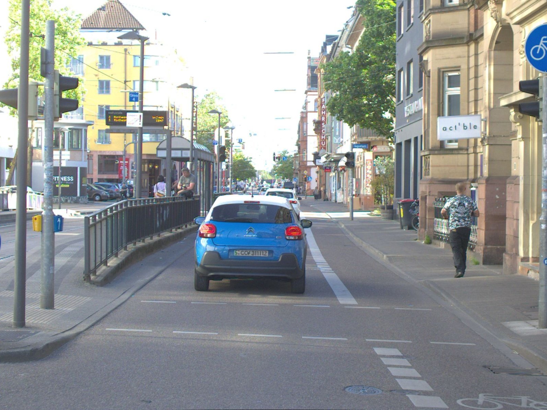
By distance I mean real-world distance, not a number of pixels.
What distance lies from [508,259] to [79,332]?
15.2 meters

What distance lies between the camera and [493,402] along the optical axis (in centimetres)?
806

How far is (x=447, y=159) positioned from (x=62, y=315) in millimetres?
21176

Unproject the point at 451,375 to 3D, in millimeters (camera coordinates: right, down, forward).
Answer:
(1409, 1341, 9304)

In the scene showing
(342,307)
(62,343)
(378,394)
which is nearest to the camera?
(378,394)

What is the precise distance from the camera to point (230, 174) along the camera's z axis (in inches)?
2107

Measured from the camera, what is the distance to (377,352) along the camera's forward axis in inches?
418

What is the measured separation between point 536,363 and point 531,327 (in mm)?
2769

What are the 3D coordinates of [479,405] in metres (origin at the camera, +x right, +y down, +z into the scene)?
(1.38, 1.33, 7.85)

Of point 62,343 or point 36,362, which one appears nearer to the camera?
point 36,362

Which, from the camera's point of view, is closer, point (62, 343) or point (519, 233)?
point (62, 343)

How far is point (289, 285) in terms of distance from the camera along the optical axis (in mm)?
18513

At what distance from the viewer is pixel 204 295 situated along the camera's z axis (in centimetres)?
1636

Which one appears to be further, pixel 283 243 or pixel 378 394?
pixel 283 243

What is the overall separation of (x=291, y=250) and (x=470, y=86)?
16.0m

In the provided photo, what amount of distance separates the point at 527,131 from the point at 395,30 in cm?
4077

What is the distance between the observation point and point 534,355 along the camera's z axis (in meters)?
11.3

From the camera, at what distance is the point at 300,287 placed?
59.9 ft

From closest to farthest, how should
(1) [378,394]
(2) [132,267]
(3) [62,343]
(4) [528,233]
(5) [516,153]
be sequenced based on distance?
(1) [378,394] < (3) [62,343] < (2) [132,267] < (4) [528,233] < (5) [516,153]

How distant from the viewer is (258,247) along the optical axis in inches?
665

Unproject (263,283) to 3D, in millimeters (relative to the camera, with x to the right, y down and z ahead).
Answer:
(-165, 1252, 18757)

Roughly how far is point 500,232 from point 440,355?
14.2 m

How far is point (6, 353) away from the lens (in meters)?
9.60
